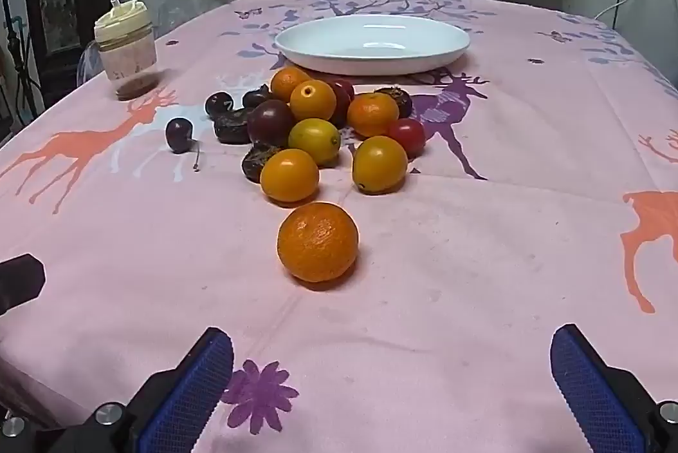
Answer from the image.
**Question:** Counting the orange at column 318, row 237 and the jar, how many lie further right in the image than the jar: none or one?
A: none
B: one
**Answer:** B

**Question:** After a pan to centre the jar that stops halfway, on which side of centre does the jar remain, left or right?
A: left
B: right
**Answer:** A

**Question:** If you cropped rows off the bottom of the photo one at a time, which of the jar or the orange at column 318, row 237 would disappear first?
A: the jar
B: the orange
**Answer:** B

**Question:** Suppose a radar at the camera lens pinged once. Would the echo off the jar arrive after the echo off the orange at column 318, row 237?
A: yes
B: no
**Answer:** A

